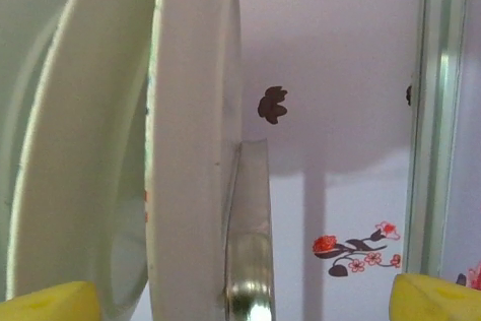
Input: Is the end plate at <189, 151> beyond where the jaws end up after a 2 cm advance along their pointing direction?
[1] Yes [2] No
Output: [1] Yes
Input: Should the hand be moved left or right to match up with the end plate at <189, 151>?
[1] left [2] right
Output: [1] left
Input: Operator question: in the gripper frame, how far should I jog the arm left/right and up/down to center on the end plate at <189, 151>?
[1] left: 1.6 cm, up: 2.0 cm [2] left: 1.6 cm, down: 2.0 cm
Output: [1] left: 1.6 cm, up: 2.0 cm
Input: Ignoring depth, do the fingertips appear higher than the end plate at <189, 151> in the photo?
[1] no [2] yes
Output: [1] no
